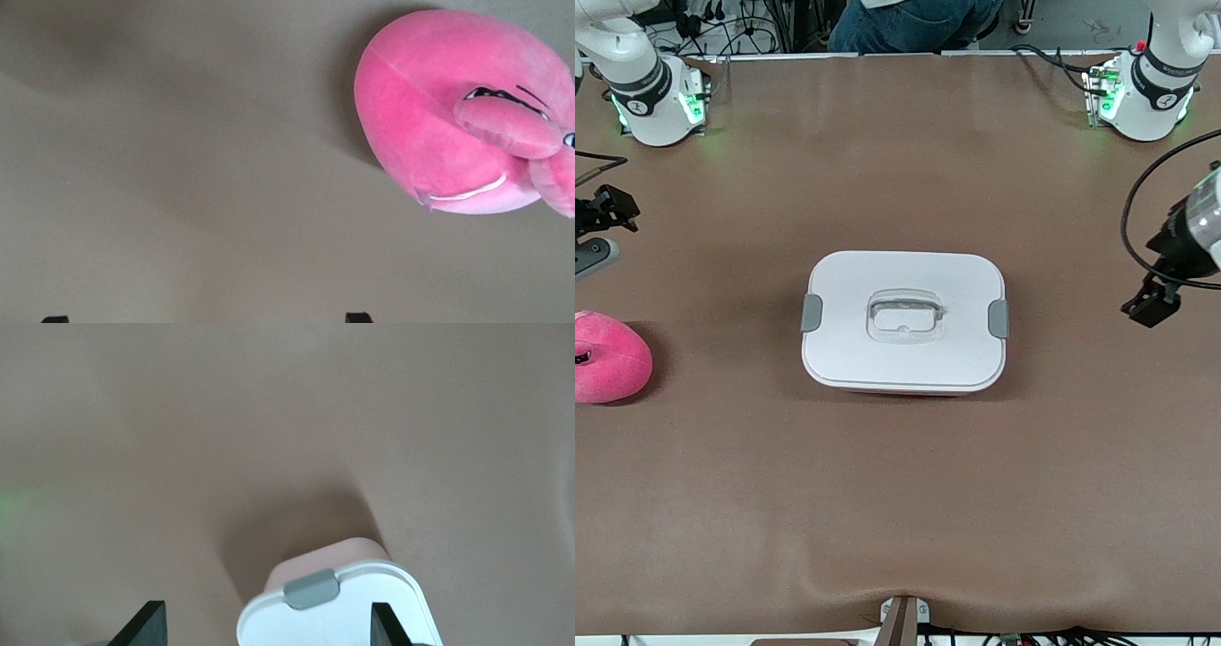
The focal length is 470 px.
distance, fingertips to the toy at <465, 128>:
9 inches
